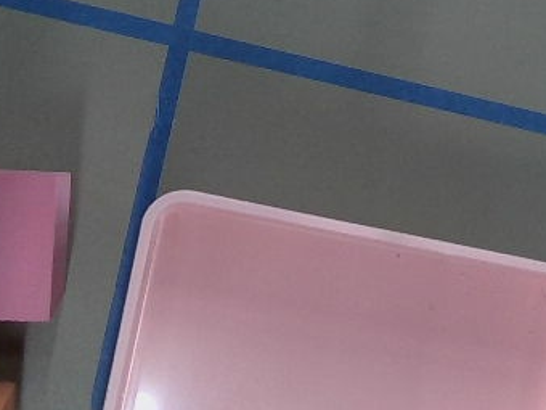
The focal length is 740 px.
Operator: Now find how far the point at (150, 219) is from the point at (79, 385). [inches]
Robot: 5.5 in
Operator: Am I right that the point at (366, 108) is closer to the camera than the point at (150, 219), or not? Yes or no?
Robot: no
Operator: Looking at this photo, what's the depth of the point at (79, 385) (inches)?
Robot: 14.0 in
